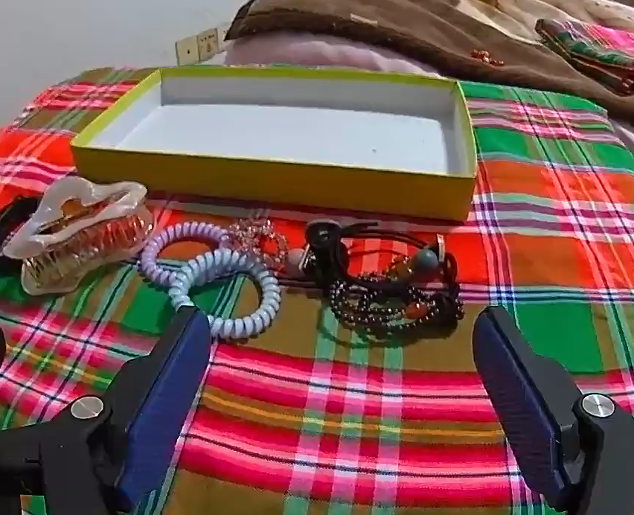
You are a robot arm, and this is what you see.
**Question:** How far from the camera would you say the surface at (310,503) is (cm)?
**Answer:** 15.3 cm

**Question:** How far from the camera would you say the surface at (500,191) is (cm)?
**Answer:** 28.9 cm

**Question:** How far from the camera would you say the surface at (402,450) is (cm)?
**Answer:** 16.9 cm

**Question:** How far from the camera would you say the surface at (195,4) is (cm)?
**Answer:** 118.9 cm

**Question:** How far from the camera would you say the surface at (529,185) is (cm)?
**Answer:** 29.3 cm

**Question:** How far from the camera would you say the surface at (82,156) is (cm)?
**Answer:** 29.0 cm

